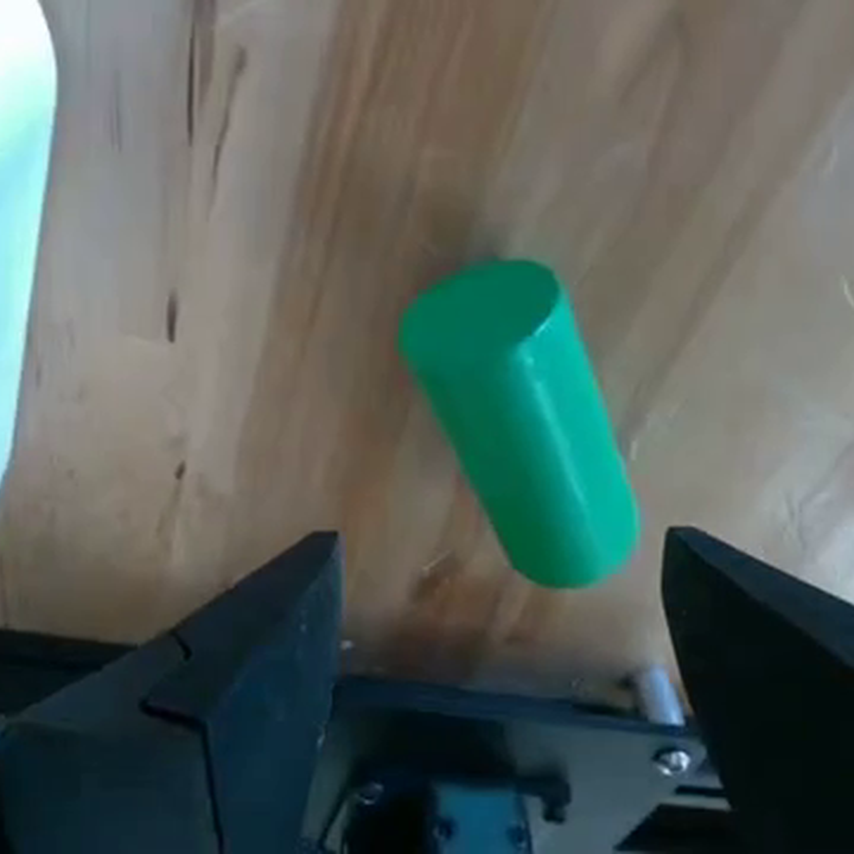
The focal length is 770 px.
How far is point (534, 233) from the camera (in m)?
0.14
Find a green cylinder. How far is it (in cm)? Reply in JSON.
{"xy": [494, 352], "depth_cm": 12.8}
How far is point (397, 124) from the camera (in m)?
0.13
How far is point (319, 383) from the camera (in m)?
0.16
